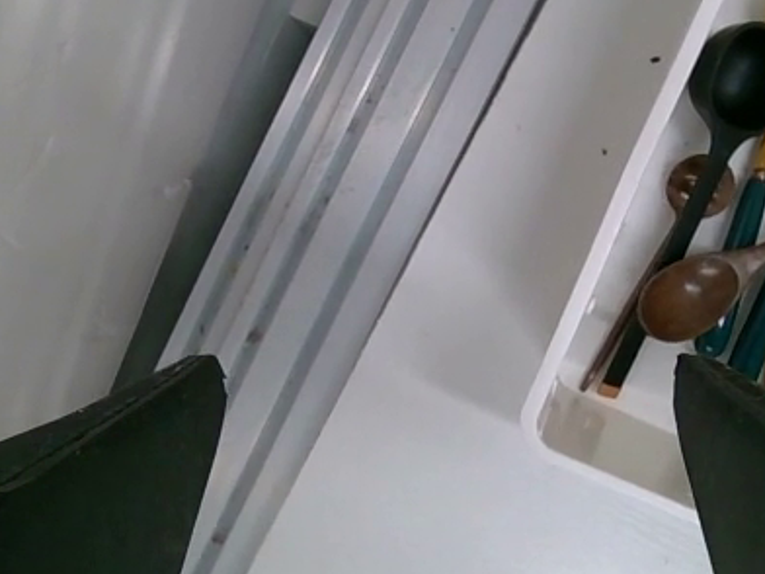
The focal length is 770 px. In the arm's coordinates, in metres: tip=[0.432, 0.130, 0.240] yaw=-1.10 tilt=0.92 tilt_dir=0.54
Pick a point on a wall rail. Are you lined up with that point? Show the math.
Wall rail: at (367, 141)
Going straight down, the gripper lands at: (503, 332)
Gap right in the image ≈ -0.071 m
Gap up in the image ≈ 0.099 m
Image right, in the arm's axes = (cos(yaw), sin(yaw)) = (cos(-1.10), sin(-1.10)) = (0.454, -0.891)
Image up, in the arm's axes = (-sin(yaw), cos(yaw)) = (0.891, 0.454)
Move = gap right * image right + gap up * image up = -0.071 * (0.454, -0.891) + 0.099 * (0.891, 0.454) = (0.056, 0.108) m
Goal = tip + move = (0.432, 0.130) + (0.056, 0.108) = (0.488, 0.238) m
Length of the move = sqrt(0.056^2 + 0.108^2) = 0.122 m
Lined up (within 0.02 m)? 0.122 >= 0.02, so no
